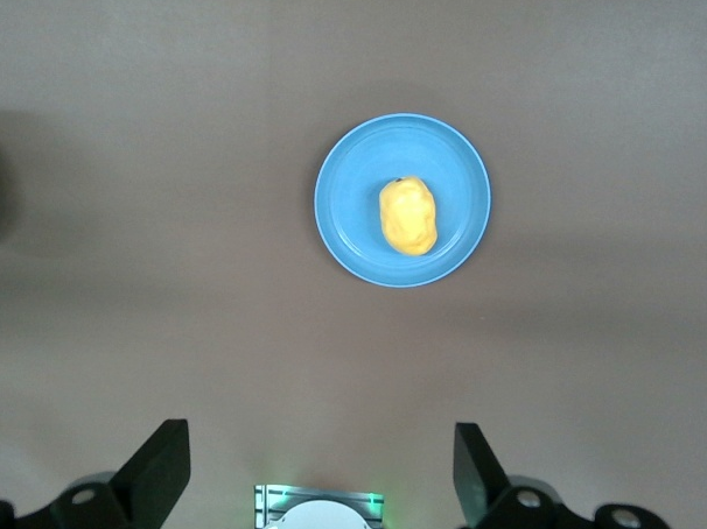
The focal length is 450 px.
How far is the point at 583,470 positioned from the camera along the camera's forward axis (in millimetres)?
637

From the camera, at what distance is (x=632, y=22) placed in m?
0.47

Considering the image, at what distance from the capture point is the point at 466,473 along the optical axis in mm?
129

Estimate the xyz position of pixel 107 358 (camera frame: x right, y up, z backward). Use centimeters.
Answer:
(-33.5, -12.8, -61.2)

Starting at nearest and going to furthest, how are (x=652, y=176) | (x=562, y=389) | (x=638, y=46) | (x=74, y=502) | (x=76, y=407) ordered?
(x=74, y=502) → (x=638, y=46) → (x=652, y=176) → (x=562, y=389) → (x=76, y=407)

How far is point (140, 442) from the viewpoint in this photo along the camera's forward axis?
0.65 m

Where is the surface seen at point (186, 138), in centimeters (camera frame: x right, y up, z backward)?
(-19.3, 14.6, -52.1)

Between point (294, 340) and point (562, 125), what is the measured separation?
413 mm

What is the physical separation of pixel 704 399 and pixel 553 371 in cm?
20.8

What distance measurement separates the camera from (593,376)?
1.941ft

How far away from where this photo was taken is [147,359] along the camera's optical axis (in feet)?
2.00

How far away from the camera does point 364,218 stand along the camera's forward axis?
538mm

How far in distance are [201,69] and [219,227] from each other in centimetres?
17.9

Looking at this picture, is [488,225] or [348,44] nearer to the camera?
[348,44]

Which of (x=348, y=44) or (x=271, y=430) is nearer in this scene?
(x=348, y=44)

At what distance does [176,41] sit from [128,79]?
71 millimetres

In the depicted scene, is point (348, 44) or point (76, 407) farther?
point (76, 407)

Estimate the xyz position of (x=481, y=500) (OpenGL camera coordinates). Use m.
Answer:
(0.033, -0.061, -0.116)

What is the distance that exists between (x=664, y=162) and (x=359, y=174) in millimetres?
346

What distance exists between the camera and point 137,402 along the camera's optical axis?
0.63m

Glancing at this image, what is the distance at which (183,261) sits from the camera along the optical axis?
0.57 metres

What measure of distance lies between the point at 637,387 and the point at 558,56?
43.4cm

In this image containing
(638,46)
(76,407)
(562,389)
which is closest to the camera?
(638,46)
